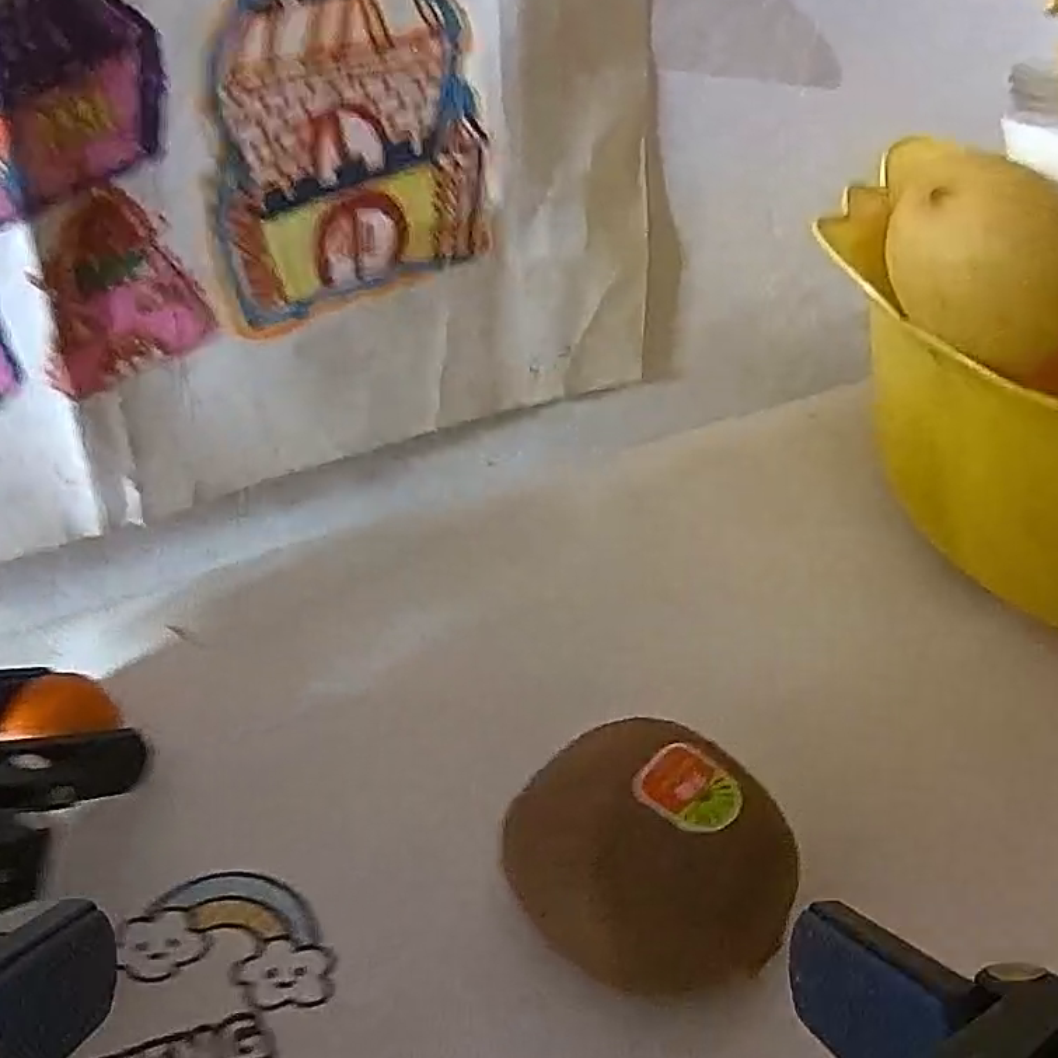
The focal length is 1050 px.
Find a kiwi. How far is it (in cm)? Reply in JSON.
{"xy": [652, 854], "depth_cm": 20.2}
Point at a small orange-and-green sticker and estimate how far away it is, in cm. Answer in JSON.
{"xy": [687, 788], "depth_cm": 20.7}
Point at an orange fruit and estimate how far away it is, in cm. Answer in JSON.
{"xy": [60, 705], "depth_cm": 27.3}
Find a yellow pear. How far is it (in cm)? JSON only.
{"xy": [988, 262], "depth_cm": 20.3}
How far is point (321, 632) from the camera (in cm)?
31.7
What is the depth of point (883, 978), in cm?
10.2
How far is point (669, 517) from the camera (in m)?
0.339
